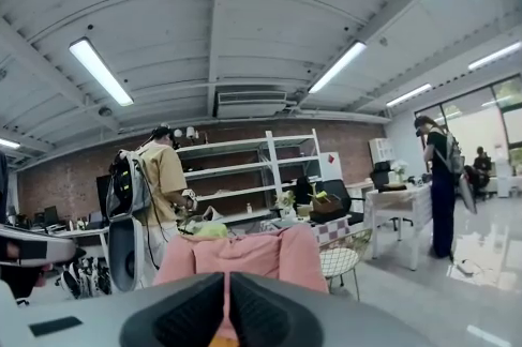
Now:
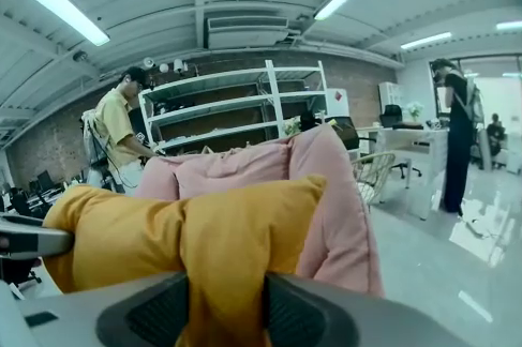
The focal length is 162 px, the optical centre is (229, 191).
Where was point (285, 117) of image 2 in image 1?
[283, 181]
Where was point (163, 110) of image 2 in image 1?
hidden
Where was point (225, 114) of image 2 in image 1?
[229, 176]
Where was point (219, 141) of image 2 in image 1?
[222, 202]
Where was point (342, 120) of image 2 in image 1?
[333, 185]
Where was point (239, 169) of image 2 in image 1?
[243, 254]
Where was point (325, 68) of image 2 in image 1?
[318, 134]
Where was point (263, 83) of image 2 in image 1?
[263, 149]
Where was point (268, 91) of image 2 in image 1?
[268, 158]
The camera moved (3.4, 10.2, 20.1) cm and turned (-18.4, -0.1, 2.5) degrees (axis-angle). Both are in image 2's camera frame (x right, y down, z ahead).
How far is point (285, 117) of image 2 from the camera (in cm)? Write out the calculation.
Same point in image 1: (283, 181)
Lens distortion: too large to triangulate
Estimated depth: about 281.7 cm
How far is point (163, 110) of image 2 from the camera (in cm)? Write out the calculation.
Same point in image 1: hidden, so can't triangulate
Estimated depth: about 211.0 cm
